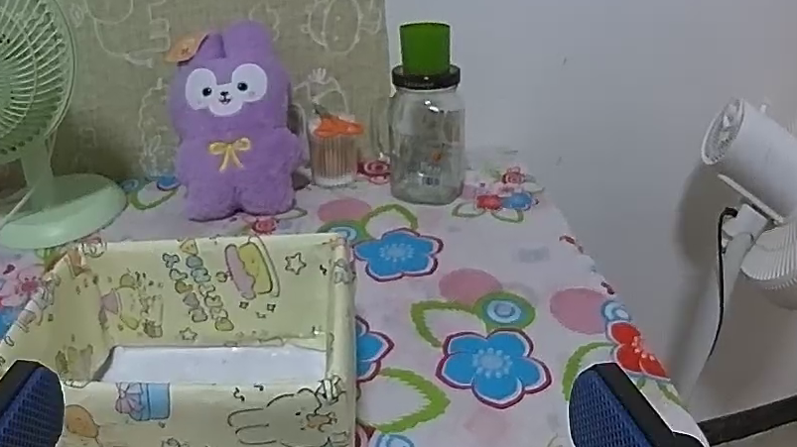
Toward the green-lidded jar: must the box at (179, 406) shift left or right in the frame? right
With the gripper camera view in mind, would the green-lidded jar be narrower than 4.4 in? yes
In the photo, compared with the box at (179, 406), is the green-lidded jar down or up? up
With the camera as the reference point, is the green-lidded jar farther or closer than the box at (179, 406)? farther
